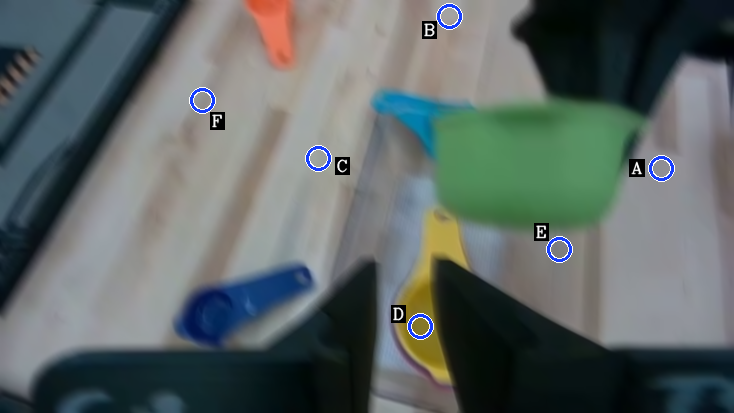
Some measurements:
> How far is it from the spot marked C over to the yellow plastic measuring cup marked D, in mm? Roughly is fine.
227
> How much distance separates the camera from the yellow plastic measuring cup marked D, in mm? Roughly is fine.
323
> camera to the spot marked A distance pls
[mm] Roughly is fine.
398
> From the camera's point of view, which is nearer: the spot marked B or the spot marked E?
spot marked E
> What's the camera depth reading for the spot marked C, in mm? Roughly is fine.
442
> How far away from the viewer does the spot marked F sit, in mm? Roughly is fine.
491
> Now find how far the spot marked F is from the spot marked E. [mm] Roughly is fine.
470
